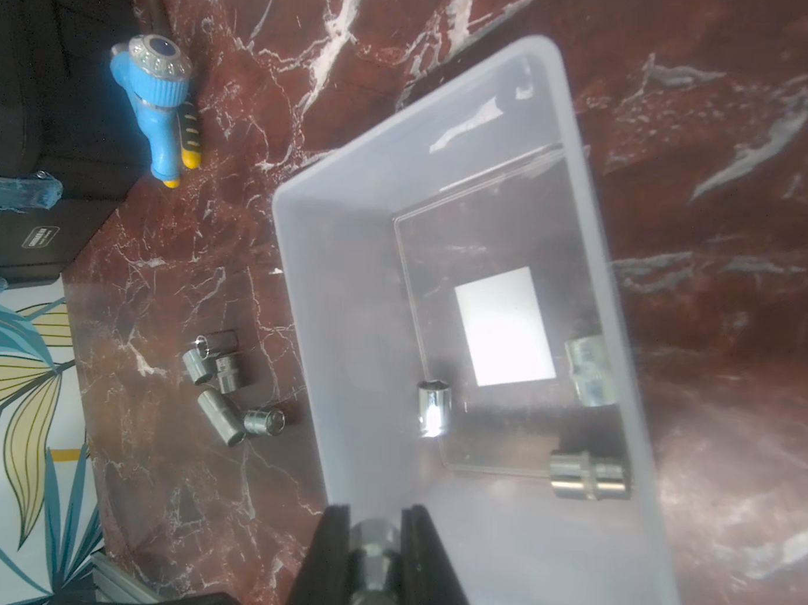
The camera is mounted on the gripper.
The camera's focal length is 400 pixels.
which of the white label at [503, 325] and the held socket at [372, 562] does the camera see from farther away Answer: the white label
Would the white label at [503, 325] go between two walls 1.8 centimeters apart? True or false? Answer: false
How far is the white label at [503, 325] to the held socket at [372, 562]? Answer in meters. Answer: about 0.124 meters
